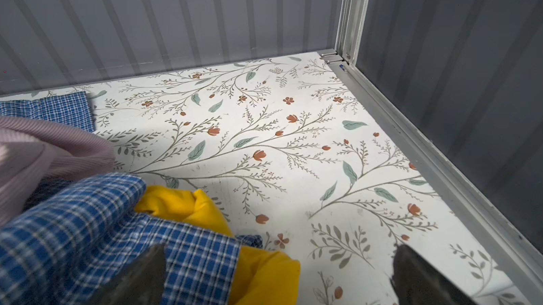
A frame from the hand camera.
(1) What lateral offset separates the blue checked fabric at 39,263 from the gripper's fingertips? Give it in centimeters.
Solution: 8.2 centimeters left
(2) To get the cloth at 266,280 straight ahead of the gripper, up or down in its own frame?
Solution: down
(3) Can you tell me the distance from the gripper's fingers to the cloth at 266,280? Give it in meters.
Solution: 0.042 meters
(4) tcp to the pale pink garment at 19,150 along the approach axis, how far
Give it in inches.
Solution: 1.0 inches
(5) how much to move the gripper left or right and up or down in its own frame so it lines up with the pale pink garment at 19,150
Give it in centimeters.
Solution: 11.4 centimeters left, 3.3 centimeters up
